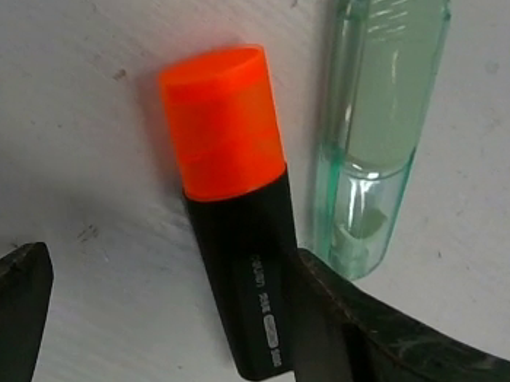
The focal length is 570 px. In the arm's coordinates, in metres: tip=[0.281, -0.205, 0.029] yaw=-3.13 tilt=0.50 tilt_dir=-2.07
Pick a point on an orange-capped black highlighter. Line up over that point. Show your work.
Orange-capped black highlighter: pixel (230, 206)
Spot straight below the gripper: (152, 229)
Gap right in the picture ~ 0.016 m
Gap up in the picture ~ 0.014 m
Picture right, in the arm's axes = (cos(yaw), sin(yaw)) = (cos(-3.13), sin(-3.13)) = (-1.000, -0.012)
Picture up, in the arm's axes = (-sin(yaw), cos(yaw)) = (0.012, -1.000)
Move = gap right * picture right + gap up * picture up = 0.016 * (-1.000, -0.012) + 0.014 * (0.012, -1.000) = (-0.016, -0.014) m
Target = tip + move = (0.281, -0.205) + (-0.016, -0.014) = (0.265, -0.219) m
Distance to move = sqrt((-0.016)**2 + (-0.014)**2) = 0.021 m
Lined up already (within 0.02 m)? 0.021 >= 0.02, so no
